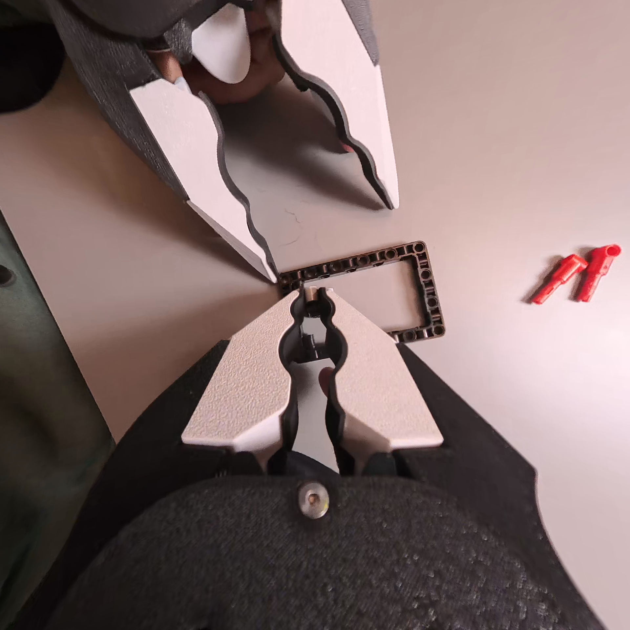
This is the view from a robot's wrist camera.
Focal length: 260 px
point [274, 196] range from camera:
0.173 meters
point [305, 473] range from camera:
0.152 meters
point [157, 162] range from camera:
0.113 meters
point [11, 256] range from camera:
0.193 meters
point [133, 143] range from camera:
0.108 meters
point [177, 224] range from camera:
0.182 meters
